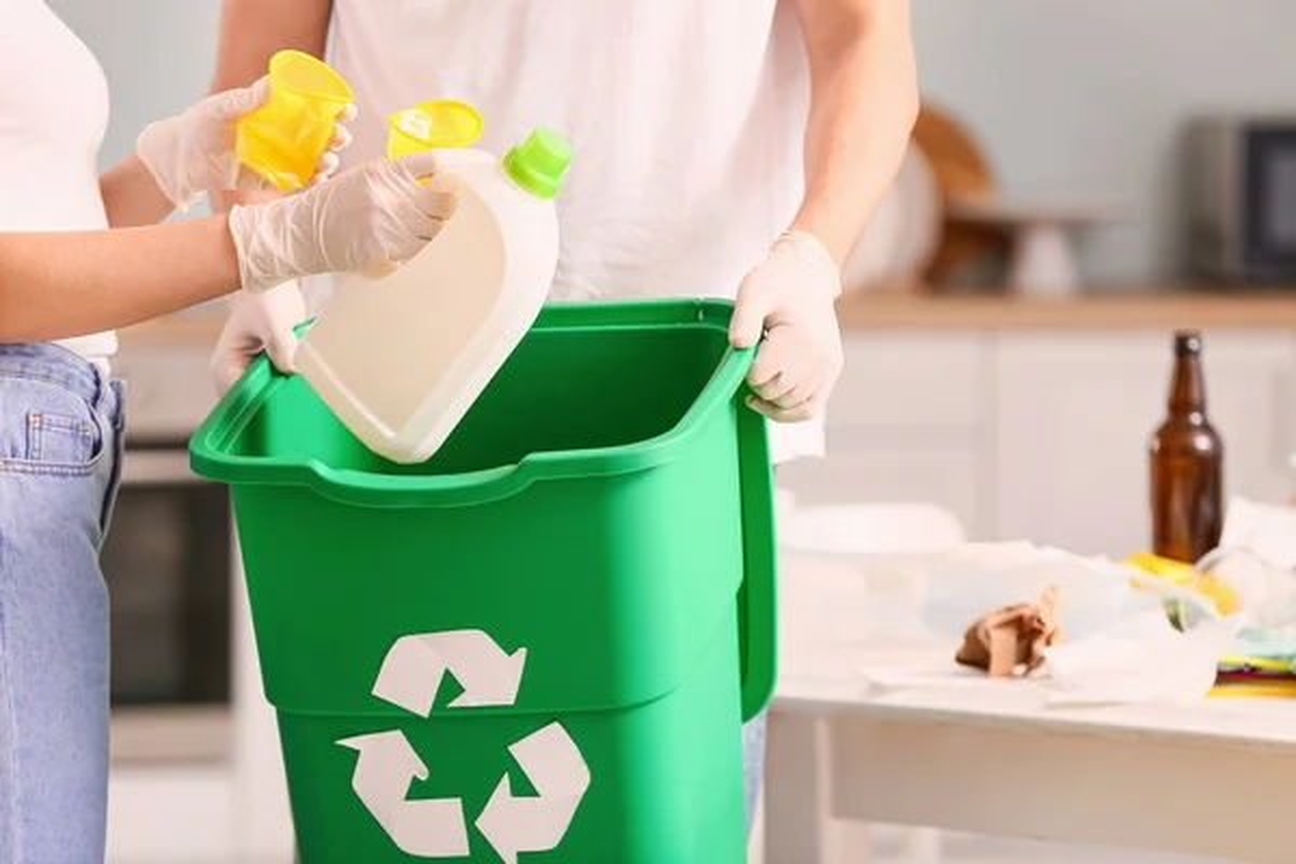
[request] Can you tell if the crumpled brown paper bag is more than 4 m away from the camera?
[reply] Nope
[request] Which is more close to camera, the brown glass beer bottle at (1186, 465) or the white plastic bottle at (443, 307)?
[reply] The white plastic bottle
[request] Tell me the distance from the viewpoint to the white latex glove at (342, 223).
[reply] 2.10 m
